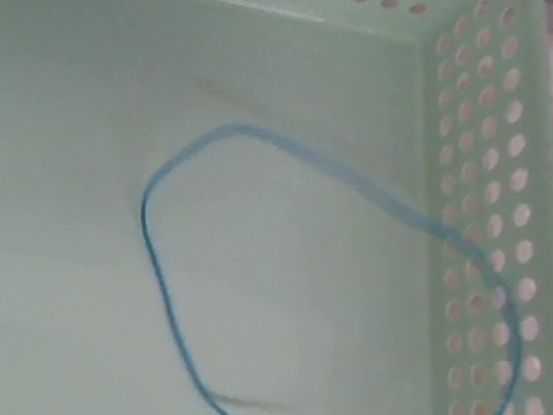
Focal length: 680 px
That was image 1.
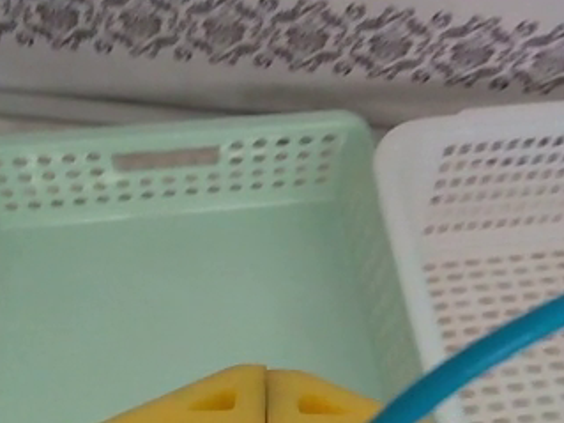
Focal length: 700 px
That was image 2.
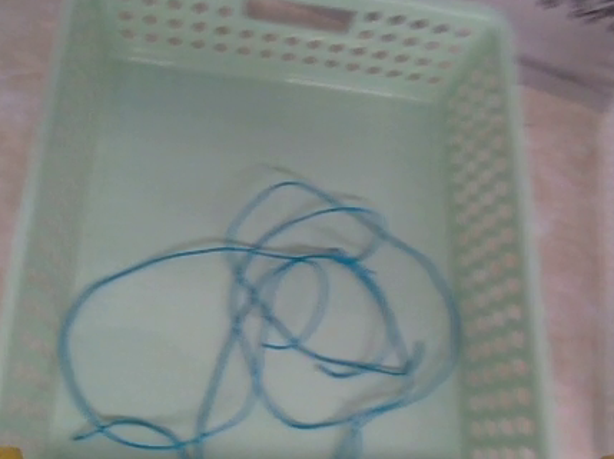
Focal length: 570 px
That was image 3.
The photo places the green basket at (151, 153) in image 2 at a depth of 43.2 cm.
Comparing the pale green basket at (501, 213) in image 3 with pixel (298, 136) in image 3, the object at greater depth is pixel (298, 136) in image 3.
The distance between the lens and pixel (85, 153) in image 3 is 33.3 cm.
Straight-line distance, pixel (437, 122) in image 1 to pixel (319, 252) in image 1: 8.8 cm.
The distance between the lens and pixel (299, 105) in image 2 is 55.4 cm.
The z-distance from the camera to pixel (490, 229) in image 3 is 33.2 cm.
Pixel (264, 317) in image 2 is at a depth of 45.0 cm.
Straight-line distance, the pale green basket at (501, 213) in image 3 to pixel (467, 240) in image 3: 3.9 cm.
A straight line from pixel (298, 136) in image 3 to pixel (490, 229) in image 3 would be 14.0 cm long.
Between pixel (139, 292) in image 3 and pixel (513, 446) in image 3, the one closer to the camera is pixel (513, 446) in image 3.
